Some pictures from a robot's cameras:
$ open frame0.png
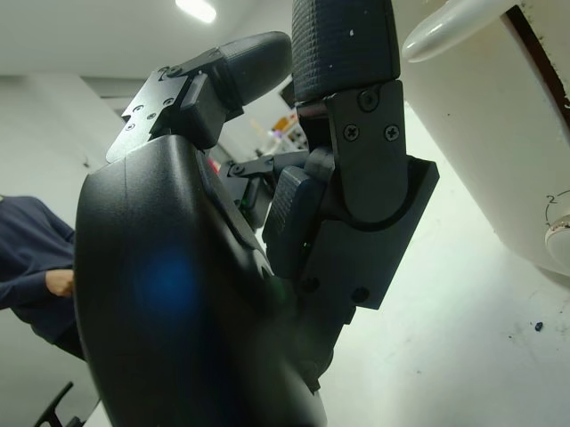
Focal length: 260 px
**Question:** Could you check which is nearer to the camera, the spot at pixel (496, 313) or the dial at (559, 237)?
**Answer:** dial at (559, 237)

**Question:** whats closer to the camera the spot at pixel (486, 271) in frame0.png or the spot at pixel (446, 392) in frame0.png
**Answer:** spot at pixel (446, 392) in frame0.png

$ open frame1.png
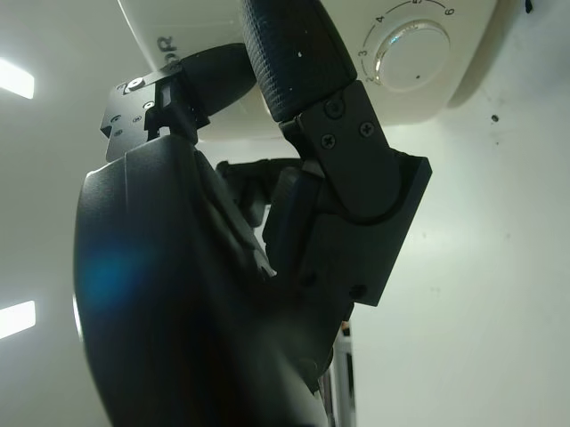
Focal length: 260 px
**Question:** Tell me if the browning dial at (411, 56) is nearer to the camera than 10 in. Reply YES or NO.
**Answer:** YES

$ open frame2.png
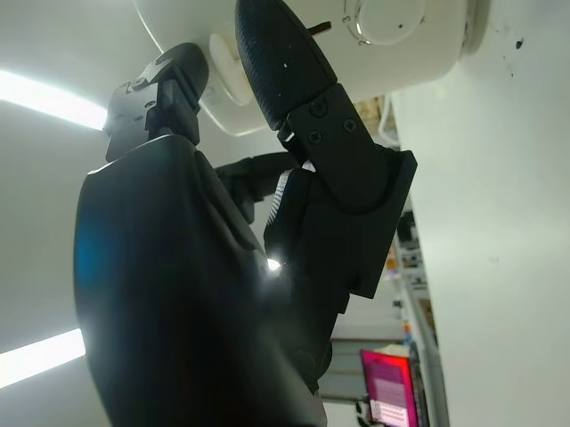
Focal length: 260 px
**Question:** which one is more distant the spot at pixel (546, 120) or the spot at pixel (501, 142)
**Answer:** spot at pixel (501, 142)

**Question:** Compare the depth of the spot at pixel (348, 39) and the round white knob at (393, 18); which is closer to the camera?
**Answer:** round white knob at (393, 18)

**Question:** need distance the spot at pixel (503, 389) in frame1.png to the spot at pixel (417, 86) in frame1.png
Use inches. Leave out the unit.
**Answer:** 6.4

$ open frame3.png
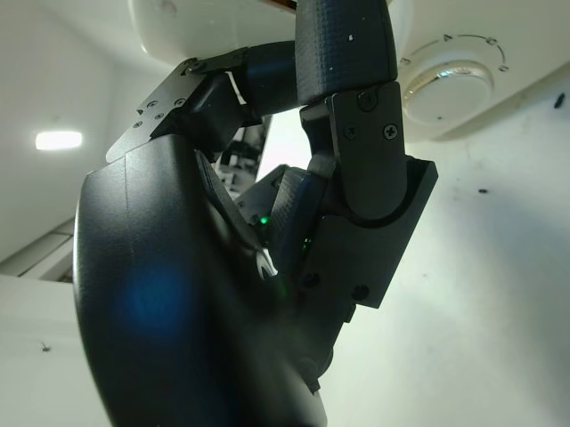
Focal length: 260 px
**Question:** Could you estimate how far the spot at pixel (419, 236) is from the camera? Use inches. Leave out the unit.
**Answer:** 6.6

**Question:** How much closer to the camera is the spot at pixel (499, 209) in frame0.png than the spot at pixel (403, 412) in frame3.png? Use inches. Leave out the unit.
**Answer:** 1.3

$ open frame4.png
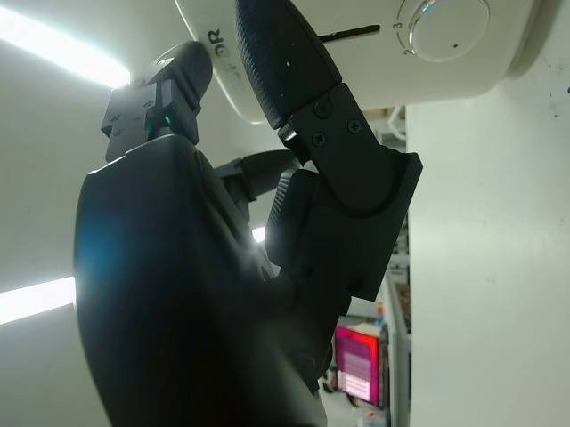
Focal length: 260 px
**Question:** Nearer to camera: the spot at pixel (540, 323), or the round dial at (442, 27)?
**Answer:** round dial at (442, 27)

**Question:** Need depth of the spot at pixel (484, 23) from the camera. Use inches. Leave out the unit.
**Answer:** 4.0

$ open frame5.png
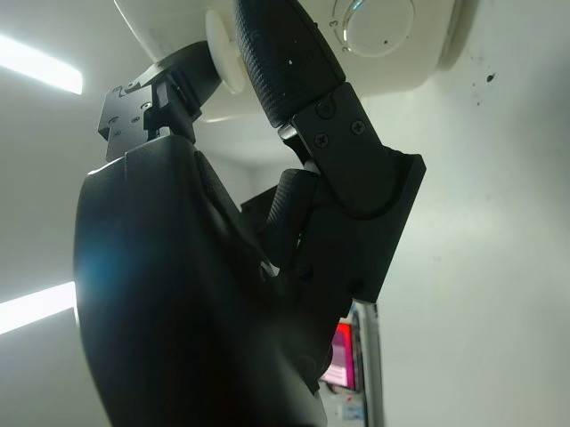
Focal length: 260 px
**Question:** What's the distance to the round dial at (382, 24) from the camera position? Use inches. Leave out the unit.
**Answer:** 4.4

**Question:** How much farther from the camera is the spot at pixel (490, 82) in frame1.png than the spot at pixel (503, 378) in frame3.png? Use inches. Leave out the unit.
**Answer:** 0.8

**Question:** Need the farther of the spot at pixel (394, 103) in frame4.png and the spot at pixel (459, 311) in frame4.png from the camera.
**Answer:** spot at pixel (459, 311) in frame4.png

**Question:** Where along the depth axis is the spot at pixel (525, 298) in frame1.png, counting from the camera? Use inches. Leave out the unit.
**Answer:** 4.7

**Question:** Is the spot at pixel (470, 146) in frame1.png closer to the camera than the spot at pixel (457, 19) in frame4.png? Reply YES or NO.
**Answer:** NO

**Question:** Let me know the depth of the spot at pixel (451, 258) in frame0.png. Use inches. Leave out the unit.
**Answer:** 7.2

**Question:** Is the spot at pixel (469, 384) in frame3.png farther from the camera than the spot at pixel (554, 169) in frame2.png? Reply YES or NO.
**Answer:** YES

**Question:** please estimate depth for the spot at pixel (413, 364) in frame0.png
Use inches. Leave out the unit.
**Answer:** 5.8

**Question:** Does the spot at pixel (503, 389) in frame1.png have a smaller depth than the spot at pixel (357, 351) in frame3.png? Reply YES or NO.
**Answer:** YES

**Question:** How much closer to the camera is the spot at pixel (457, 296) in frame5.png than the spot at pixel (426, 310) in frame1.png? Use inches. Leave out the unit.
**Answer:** 2.1

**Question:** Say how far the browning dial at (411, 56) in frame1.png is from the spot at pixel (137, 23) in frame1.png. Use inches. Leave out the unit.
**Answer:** 4.8

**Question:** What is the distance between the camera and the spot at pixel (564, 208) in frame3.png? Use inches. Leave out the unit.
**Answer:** 4.0

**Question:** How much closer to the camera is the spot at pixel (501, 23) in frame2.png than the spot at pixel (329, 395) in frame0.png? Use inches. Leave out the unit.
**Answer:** 2.2

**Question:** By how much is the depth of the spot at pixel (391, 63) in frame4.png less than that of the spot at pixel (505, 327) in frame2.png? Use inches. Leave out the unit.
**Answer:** 1.7

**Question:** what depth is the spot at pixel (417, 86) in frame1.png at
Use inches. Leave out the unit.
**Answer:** 4.8

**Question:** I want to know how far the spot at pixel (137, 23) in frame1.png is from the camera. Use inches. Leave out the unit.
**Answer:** 4.6

